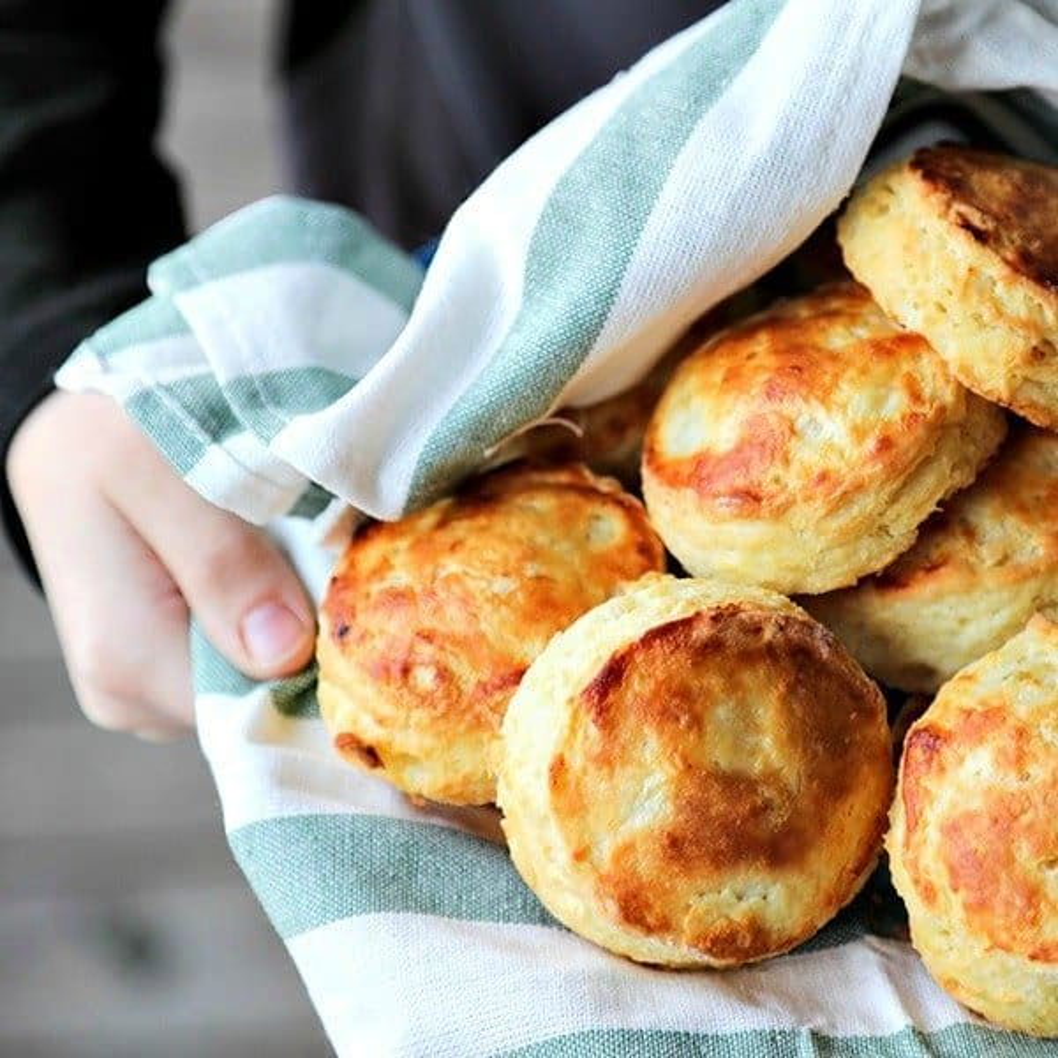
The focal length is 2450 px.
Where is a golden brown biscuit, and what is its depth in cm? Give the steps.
Position in the image: (695, 774)
Opposite edges: (498, 796), (889, 753)
Size in the image = √((889 - 498)² + (796 - 753)²) = 393 px
Physical size ≈ 6.5 cm
Distance = focal length · physical size / size in the image = 2450 · 6.5 / 393 = 40.5 cm
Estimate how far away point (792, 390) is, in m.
0.433
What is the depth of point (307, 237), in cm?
49.7
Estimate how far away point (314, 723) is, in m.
0.458
